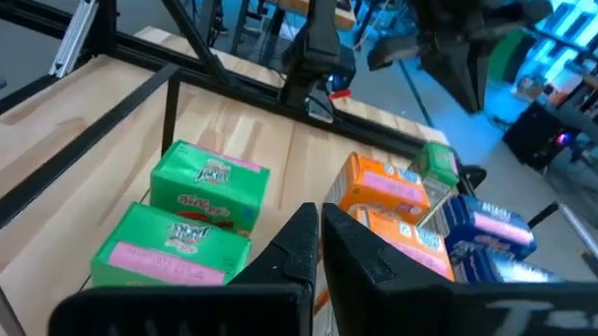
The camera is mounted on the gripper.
Q: Tell me the distance from the viewpoint to the spot at pixel (244, 24). (in cm)
A: 263.5cm.
Q: Say which is nearer to the lens: the spot at pixel (165, 72) or the spot at pixel (221, 117).
A: The spot at pixel (165, 72).
Q: Is the spot at pixel (538, 66) at less than 600cm from the camera?
A: Yes.
Q: What distance is there between the spot at pixel (165, 72) and the spot at pixel (192, 135), in cm?
A: 23.8cm.
Q: At what distance from the camera does the spot at pixel (192, 135) appear, in cm?
A: 49.4cm.
Q: Taking the spot at pixel (110, 229) as the closer one, how much farther is the spot at pixel (308, 23), in cm?
A: 19.9cm.
Q: The spot at pixel (110, 229) to the spot at pixel (244, 24), how far, in cm?
A: 263.4cm.
